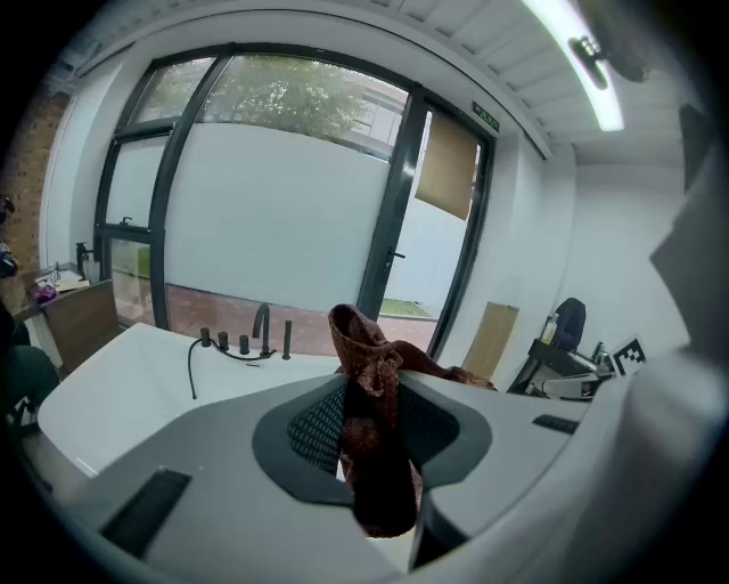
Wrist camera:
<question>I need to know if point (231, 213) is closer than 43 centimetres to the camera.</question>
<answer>No.</answer>
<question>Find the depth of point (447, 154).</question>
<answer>111.8 centimetres.</answer>
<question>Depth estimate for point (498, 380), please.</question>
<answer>150.1 centimetres.</answer>
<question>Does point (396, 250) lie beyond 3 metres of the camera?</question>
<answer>No.</answer>
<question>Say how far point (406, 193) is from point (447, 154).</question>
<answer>56.9 centimetres.</answer>
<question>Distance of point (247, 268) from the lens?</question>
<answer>101.6 centimetres.</answer>
